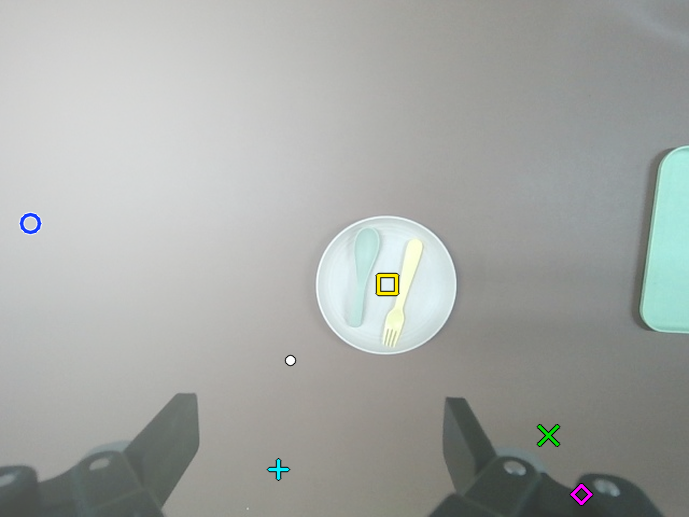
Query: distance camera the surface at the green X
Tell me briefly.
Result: Roughly 63.3 cm from the viewpoint.
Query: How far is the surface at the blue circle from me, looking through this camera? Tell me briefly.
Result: Roughly 62.0 cm.
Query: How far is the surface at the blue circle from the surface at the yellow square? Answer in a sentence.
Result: They're about 54.1 cm apart.
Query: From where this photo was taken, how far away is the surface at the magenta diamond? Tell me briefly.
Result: Roughly 9.7 cm.
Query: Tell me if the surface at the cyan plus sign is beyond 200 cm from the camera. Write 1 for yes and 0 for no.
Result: 0
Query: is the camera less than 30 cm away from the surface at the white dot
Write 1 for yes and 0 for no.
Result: 0
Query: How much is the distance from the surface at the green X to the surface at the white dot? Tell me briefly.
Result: Around 41.1 cm.
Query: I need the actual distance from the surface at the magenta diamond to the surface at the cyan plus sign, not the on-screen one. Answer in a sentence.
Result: They're about 63.5 cm apart.
